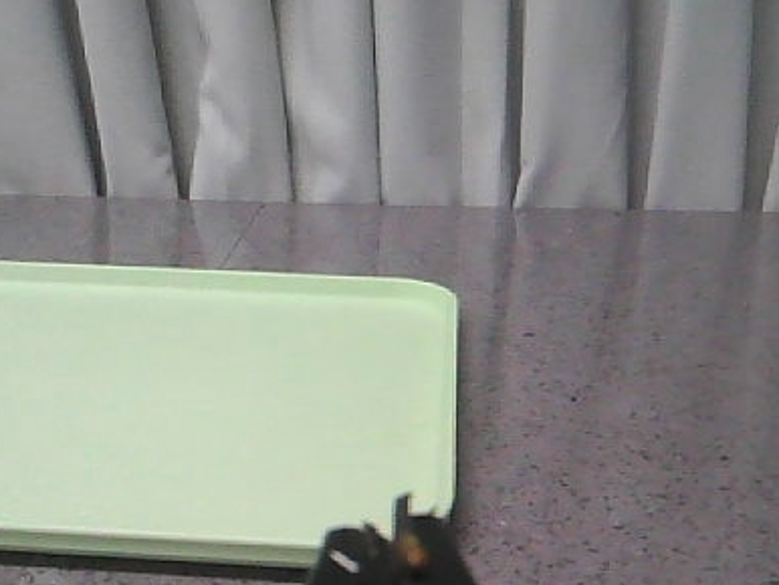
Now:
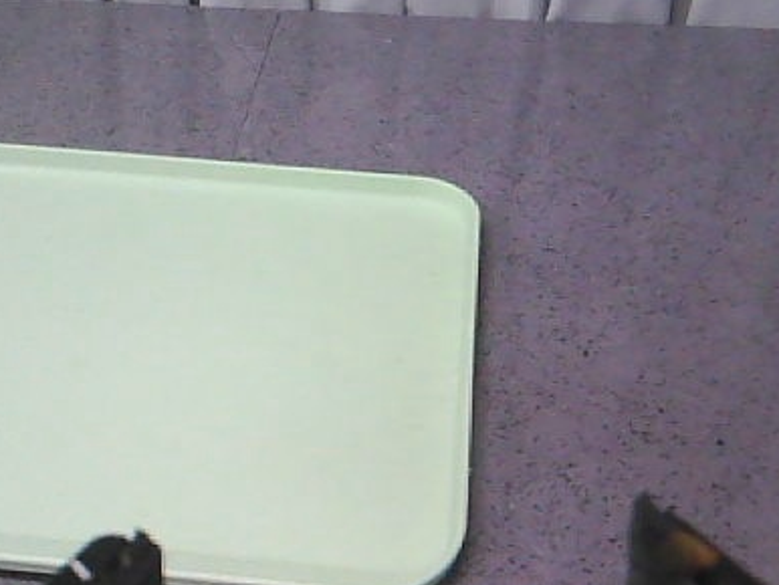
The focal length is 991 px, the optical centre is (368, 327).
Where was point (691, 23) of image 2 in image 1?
[649, 207]
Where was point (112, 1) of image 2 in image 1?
[105, 196]
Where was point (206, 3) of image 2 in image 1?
[195, 196]
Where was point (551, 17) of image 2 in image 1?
[518, 203]
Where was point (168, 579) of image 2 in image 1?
[116, 545]
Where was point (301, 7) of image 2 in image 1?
[284, 199]
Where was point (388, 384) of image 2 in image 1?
[367, 416]
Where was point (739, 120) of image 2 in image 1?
[704, 260]
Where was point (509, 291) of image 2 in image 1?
[491, 359]
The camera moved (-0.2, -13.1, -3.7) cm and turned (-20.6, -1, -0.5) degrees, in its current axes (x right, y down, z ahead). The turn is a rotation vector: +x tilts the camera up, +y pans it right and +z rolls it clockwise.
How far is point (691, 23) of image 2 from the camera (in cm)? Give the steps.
In image 1: (649, 207)
Lens distortion: small
Corrected for the turn = (649, 207) rotated by (20.6, 1, 0.5) degrees = (706, -188)
Parallax in y = -188 - 23 = -211 px
Pixels from centre = -188 - 327 = -515 px
Depth = (focal length * move down - pixels from centre * move ahead) / parallax = (991 * (-13.1) - (-515) * (-3.7)) / (-211) = (-12982.1 - 1905.5) / (-211) = -14887.6 / (-211) = 70.6 cm
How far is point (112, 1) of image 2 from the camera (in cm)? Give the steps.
In image 1: (105, 196)
Lens distortion: small
Corrected for the turn = (105, 196) rotated by (20.6, 1, 0.5) degrees = (95, -204)
Parallax in y = -204 - 1 = -205 px
Pixels from centre = -204 - 327 = -531 px
Depth = (focal length * move down - pixels from centre * move ahead) / parallax = (991 * (-13.1) - (-531) * (-3.7)) / (-205) = (-12982.1 - 1964.7) / (-205) = -14946.8 / (-205) = 72.9 cm
